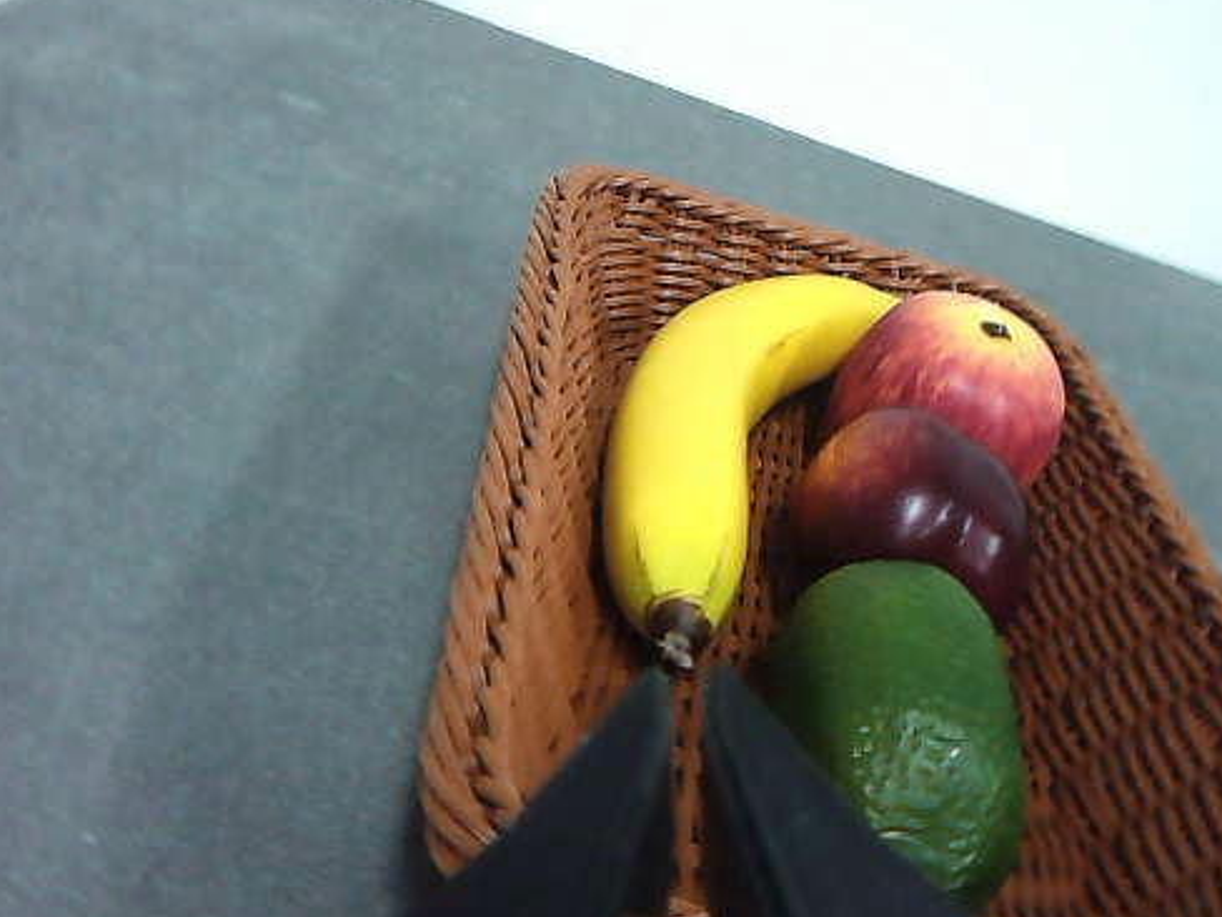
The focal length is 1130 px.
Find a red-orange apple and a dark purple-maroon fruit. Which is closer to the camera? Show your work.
Red-orange apple: at (962, 374), depth ≈ 33.1 cm
Dark purple-maroon fruit: at (920, 509), depth ≈ 28.6 cm
Compare the depths: 28.6 < 33.1
Closer: dark purple-maroon fruit
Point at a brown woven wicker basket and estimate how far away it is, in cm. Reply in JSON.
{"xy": [514, 482], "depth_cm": 23.7}
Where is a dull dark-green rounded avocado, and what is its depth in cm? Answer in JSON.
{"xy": [907, 722], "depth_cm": 22.1}
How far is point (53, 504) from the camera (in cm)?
26.9
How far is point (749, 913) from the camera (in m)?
0.090
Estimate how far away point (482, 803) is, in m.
0.176
